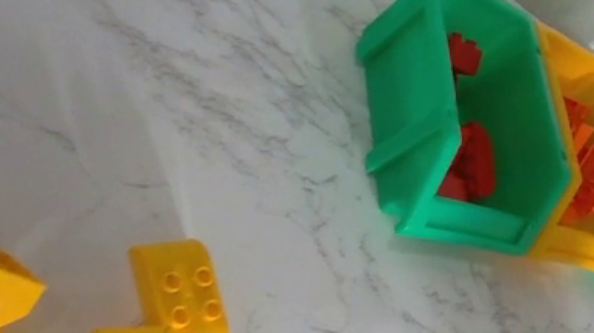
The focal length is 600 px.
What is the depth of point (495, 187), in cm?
44.5
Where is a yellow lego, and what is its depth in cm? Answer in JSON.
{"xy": [172, 272], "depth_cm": 27.0}
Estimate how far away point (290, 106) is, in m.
0.382
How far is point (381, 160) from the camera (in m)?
0.391
